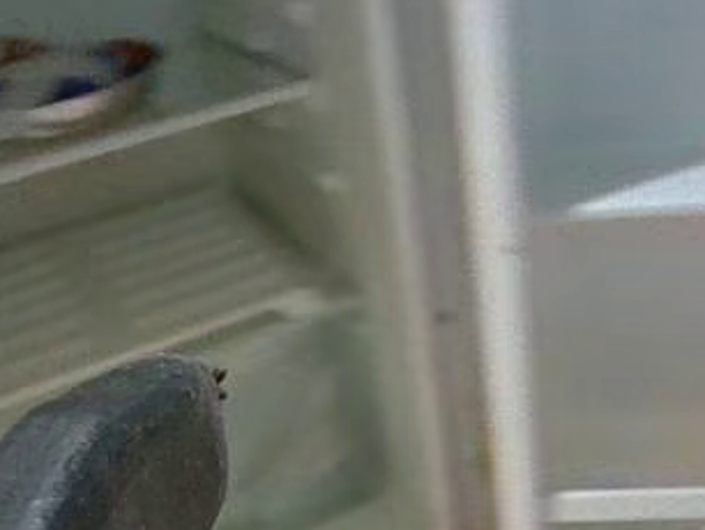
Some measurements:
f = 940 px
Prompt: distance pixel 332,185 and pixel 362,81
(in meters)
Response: It comes to 0.12 m.

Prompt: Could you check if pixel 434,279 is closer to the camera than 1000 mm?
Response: Yep.

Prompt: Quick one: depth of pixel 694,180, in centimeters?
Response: 54 cm, roughly.

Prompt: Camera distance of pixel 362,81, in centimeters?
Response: That's 65 cm.

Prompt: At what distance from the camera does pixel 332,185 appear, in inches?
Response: 30 in.

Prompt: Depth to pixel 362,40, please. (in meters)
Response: I'd estimate 0.63 m.

